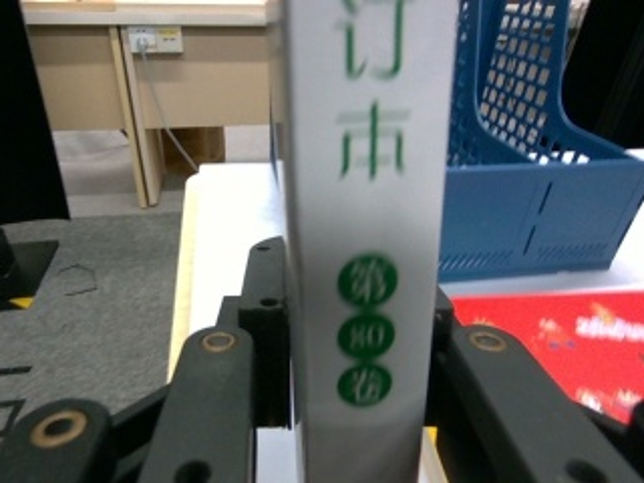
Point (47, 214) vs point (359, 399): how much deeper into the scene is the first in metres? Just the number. 1.233
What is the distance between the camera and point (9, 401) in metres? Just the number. 0.944
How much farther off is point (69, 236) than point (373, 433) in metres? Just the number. 1.451
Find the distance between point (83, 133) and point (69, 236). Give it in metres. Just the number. 1.011
